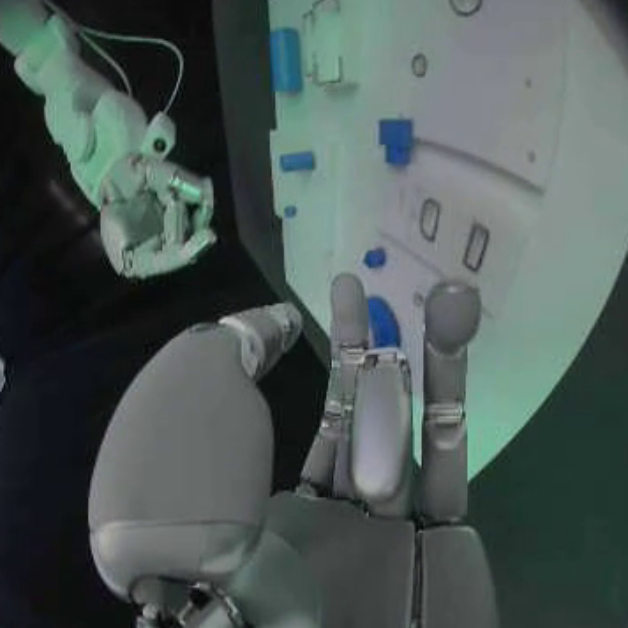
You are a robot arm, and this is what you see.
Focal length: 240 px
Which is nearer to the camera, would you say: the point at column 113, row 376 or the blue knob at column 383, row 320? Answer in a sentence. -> Of the blue knob at column 383, row 320 and the point at column 113, row 376, the one nearer the lens is the blue knob at column 383, row 320.
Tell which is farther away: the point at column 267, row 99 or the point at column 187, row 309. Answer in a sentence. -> Between the point at column 267, row 99 and the point at column 187, row 309, the more distant from the lens is the point at column 187, row 309.
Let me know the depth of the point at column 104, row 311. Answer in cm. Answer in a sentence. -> From the viewpoint of this photo, the point at column 104, row 311 is 103.3 cm away.
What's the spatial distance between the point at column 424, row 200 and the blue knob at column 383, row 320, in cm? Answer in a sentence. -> In the real scene, the point at column 424, row 200 and the blue knob at column 383, row 320 are separated by 9.1 cm, point to point.
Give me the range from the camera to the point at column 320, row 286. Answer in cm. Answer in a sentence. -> The z-distance from the camera to the point at column 320, row 286 is 32.0 cm.
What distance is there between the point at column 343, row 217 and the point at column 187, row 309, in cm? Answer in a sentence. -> The actual distance between the point at column 343, row 217 and the point at column 187, row 309 is close to 99.7 cm.
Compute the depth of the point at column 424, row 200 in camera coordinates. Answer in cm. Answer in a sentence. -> In this image, the depth of the point at column 424, row 200 is roughly 15.4 cm.
